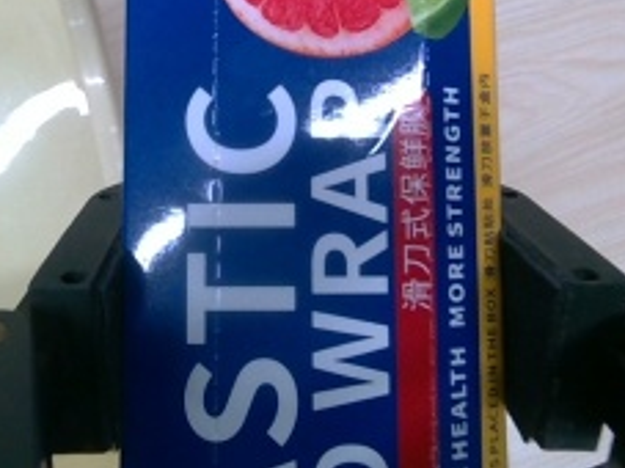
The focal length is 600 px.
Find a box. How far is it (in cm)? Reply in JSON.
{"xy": [312, 188], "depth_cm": 8.1}
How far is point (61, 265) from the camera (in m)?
0.076
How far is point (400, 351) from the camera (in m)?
0.080
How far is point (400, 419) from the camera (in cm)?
8.0
